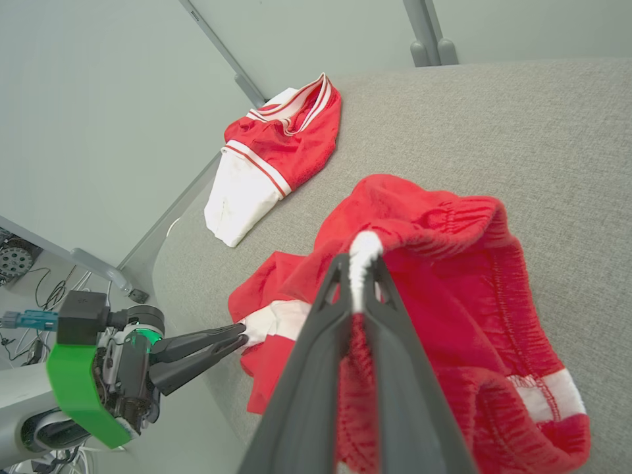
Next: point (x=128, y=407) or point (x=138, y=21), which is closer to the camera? Point (x=128, y=407).
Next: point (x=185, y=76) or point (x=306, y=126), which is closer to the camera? Point (x=306, y=126).
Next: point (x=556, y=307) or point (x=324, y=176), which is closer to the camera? Point (x=556, y=307).
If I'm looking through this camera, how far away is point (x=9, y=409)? 25.6 cm.
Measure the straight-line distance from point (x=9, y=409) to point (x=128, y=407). 8.7 cm.
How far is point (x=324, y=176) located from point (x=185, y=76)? 95.5 cm.
